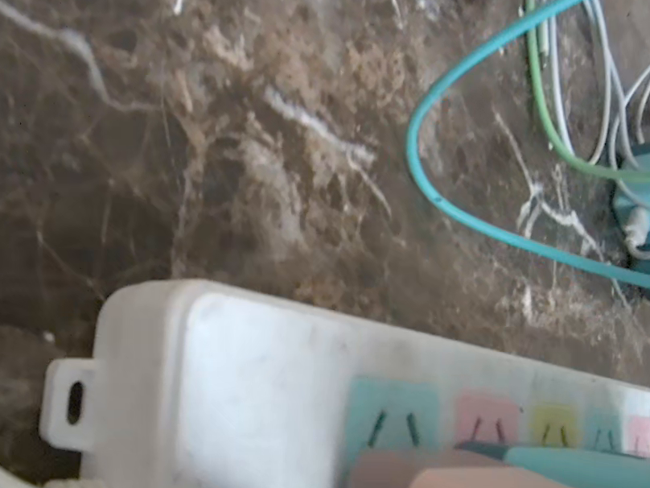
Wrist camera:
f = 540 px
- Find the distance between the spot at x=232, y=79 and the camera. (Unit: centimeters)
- 13.8 cm
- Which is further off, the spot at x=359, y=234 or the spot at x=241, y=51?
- the spot at x=359, y=234
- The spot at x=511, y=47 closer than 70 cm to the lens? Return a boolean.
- true
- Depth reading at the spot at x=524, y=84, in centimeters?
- 28.0 cm
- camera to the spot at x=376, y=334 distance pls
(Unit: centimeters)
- 11.9 cm
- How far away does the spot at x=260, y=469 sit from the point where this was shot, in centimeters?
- 9.0 cm
